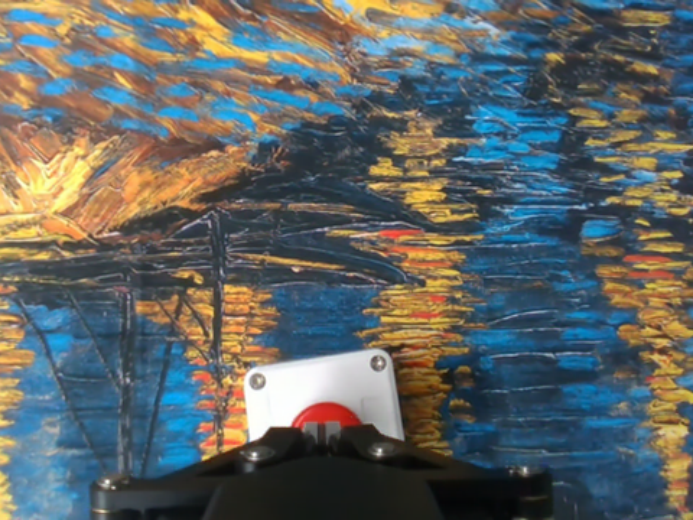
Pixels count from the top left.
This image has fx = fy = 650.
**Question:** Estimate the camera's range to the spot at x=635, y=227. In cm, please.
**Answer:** About 36.4 cm from the camera.

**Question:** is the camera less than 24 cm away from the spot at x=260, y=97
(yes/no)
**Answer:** No

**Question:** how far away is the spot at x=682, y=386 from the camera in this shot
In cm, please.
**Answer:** Looks like 35.3 cm.

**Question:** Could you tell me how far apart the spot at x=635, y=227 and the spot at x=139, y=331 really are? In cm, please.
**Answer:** About 27.6 cm apart.

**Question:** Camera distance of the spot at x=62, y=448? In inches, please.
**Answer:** The camera is 13.3 in from the spot at x=62, y=448.

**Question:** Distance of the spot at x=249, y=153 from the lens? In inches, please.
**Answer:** 14.2 in, roughly.

